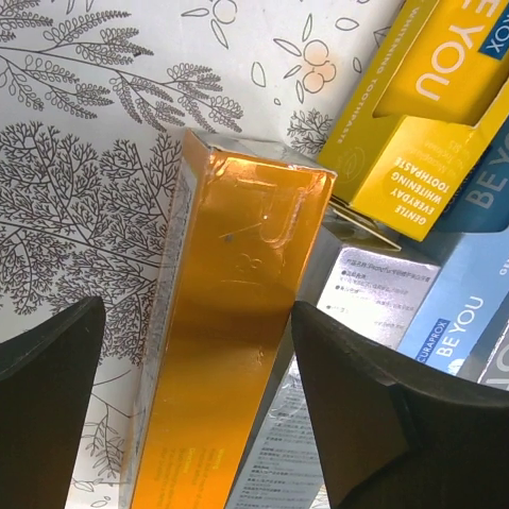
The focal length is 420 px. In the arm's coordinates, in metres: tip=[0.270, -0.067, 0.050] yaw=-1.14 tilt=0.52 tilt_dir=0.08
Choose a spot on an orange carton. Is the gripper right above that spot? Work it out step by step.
Orange carton: at (230, 351)
Spot straight below the gripper: (196, 309)
Error right in the picture ≈ 0.009 m
Error up in the picture ≈ -0.010 m
Picture right, in the arm's axes = (cos(yaw), sin(yaw)) = (cos(-1.14), sin(-1.14)) = (0.418, -0.909)
Picture up, in the arm's axes = (-sin(yaw), cos(yaw)) = (0.909, 0.418)
Move = error right · picture right + error up · picture up = 0.009 · (0.418, -0.909) + (-0.010) · (0.909, 0.418) = (-0.005, -0.012) m
Goal = tip + move = (0.270, -0.067) + (-0.005, -0.012) = (0.265, -0.079) m
Length of the move = √((-0.005)² + (-0.012)²) = 0.013 m
Lined up (within 0.02 m)? 0.013 < 0.02, so yes
